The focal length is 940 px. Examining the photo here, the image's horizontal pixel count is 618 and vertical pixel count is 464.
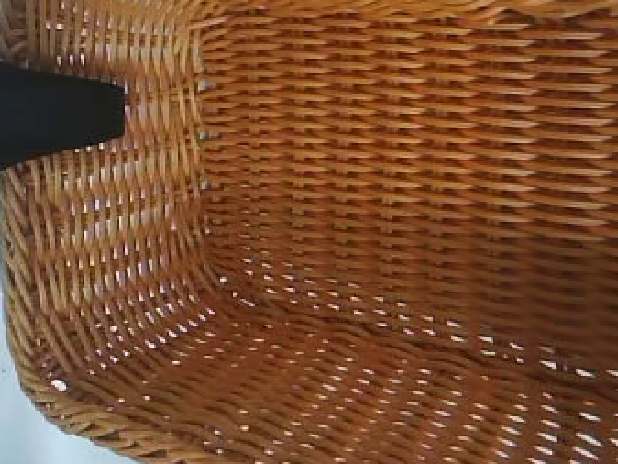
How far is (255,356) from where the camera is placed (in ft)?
1.20

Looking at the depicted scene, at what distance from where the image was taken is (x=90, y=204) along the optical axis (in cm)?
37.1

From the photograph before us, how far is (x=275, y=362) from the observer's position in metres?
0.36

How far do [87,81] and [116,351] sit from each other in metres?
0.11

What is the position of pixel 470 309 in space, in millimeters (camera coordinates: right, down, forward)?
(57, 27, 327)

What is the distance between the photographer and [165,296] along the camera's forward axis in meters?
0.40

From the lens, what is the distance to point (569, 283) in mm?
301

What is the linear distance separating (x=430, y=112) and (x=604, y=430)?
0.389 ft

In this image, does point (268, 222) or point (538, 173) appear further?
point (268, 222)

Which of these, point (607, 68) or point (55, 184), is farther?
point (55, 184)

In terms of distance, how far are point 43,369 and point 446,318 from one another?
0.511 feet

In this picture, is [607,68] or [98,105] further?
[98,105]

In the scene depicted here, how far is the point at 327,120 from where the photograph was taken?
1.150ft

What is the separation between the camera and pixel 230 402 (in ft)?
1.12

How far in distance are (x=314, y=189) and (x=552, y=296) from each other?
4.06 inches

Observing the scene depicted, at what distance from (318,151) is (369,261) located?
0.05m

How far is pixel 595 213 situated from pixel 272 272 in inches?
5.59

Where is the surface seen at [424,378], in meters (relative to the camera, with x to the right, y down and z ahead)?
(0.041, 0.052, 0.333)

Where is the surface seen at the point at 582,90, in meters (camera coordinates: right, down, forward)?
(0.085, -0.044, 0.286)

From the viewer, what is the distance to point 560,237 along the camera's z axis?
0.983 feet

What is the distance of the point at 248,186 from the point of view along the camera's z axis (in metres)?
0.38
